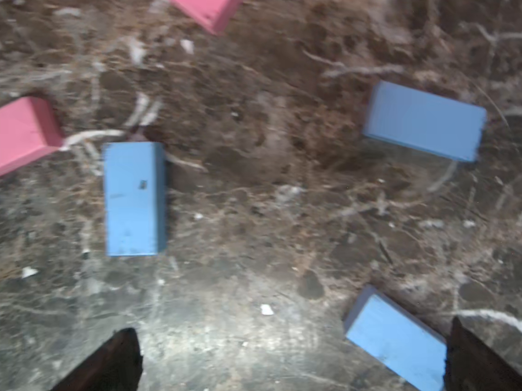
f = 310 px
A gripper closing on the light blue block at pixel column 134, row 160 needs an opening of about 0.032 m.
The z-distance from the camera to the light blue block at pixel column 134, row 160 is 0.173 m.
